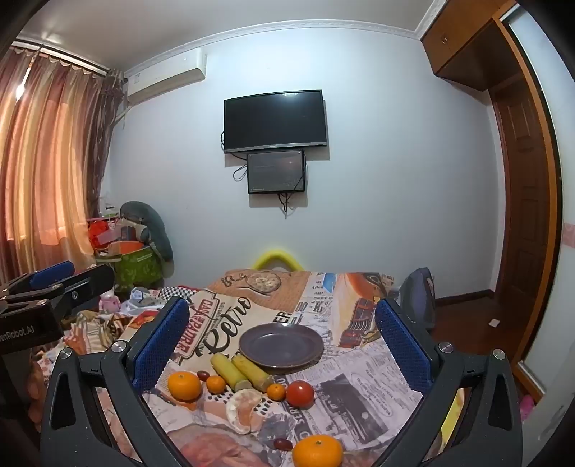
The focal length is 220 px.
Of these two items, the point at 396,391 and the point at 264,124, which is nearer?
the point at 396,391

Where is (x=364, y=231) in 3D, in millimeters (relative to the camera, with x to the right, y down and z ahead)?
(587, -44, 1496)

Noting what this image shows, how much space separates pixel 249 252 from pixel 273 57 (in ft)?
5.185

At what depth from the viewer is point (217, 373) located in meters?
0.385

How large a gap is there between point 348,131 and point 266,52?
96.3cm

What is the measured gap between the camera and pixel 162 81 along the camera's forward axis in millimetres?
1343

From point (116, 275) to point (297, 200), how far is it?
1441 mm

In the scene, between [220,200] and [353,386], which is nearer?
[353,386]

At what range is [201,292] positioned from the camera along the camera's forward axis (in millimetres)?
701

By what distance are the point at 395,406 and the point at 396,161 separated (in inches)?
60.43

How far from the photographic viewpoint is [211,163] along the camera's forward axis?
154.9 centimetres

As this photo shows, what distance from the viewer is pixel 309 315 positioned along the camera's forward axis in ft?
2.039

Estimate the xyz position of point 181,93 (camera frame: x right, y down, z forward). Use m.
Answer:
(-0.860, -1.243, 1.480)

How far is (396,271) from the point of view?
4.957ft

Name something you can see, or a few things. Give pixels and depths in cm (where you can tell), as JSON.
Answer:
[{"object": "red tomato", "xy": [300, 393], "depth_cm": 29.8}, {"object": "wooden floor", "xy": [478, 316]}, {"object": "grey plate", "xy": [280, 345], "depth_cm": 48.1}]

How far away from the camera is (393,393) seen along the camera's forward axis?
11.39 inches

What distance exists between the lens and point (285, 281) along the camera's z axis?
83.2 centimetres
